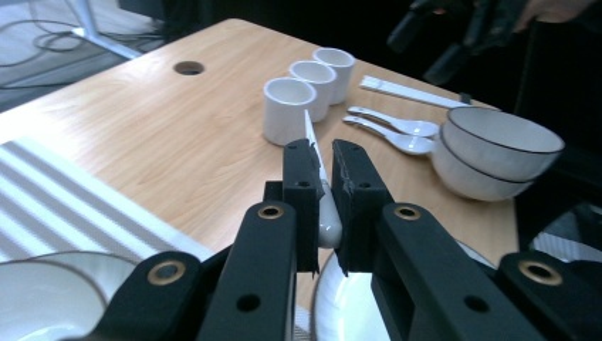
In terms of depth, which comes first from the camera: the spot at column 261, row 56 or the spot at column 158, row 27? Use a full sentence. For the spot at column 261, row 56 versus the spot at column 158, row 27, closer to the camera is the spot at column 261, row 56.
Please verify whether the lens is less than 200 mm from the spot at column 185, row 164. no
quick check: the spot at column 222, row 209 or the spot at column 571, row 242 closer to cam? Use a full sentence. In this photo, of the spot at column 222, row 209 and the spot at column 571, row 242, the one closer to the camera is the spot at column 222, row 209.
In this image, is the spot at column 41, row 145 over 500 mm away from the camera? no
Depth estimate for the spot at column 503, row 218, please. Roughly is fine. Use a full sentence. The distance between the lens and the spot at column 503, row 218 is 362 mm.
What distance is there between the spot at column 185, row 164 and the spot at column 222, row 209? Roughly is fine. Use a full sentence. The distance from the spot at column 185, row 164 to the spot at column 222, row 209 is 79 mm.
